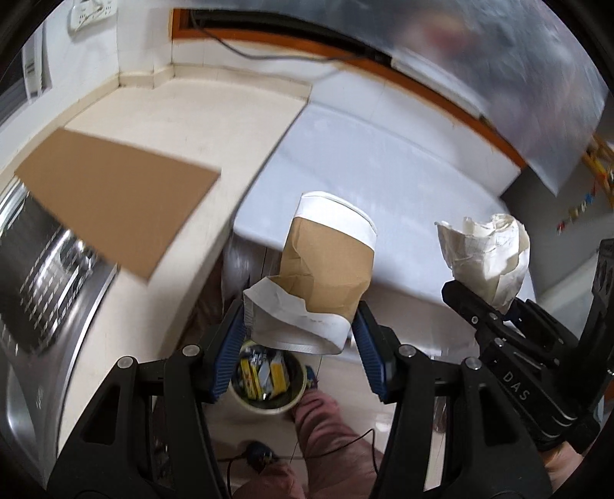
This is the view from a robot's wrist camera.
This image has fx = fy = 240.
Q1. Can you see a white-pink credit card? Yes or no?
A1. no

Q2. What's the distance from my viewpoint to the surface at (387, 390) (cm)?
A2. about 6.4 cm

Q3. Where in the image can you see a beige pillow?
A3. not in frame

Q4. Check whether the distance from the camera to the surface at (286, 129) is below 20 cm. Yes or no?
A4. no

Q5. what depth is the crushed paper cup at (322, 276) at
[cm]
A5. about 10.5 cm

